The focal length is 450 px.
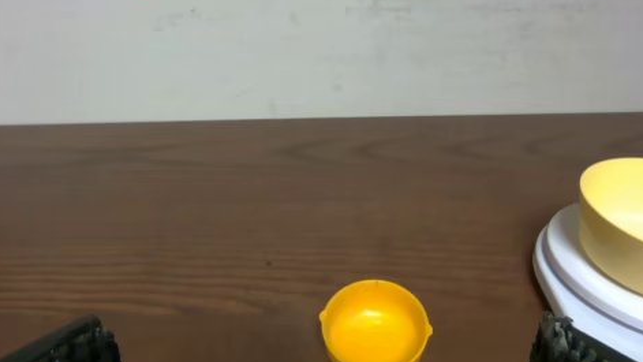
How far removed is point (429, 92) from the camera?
0.60 metres

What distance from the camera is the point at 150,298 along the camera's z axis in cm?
33.2

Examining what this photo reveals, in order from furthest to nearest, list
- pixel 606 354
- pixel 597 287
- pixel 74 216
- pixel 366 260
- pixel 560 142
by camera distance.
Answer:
pixel 560 142 → pixel 74 216 → pixel 366 260 → pixel 597 287 → pixel 606 354

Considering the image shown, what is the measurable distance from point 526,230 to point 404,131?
0.23 m

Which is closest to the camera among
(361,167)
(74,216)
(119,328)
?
(119,328)

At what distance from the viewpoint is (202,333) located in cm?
30.4

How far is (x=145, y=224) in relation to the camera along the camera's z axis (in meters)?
0.41

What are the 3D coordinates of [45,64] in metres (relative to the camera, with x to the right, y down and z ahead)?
(-0.350, -0.147, 0.565)

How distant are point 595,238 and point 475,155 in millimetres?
241

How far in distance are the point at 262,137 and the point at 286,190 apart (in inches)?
5.18

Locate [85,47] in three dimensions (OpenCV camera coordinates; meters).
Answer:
(-0.294, -0.167, 0.555)

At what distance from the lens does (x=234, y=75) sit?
1.902 feet

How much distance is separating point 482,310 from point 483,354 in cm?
3.8

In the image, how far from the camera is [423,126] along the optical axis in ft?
1.94

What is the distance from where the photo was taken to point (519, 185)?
462 mm

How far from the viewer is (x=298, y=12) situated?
54.2cm

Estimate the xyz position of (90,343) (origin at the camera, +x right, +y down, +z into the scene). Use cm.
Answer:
(-4.7, 3.3, 8.9)

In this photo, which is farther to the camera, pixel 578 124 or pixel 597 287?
pixel 578 124

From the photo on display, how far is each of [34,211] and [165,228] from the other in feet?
0.46

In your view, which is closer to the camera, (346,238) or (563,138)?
(346,238)

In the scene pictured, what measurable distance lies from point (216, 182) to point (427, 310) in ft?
0.86

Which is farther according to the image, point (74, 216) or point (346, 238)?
point (74, 216)

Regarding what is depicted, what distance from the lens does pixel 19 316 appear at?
0.32 metres
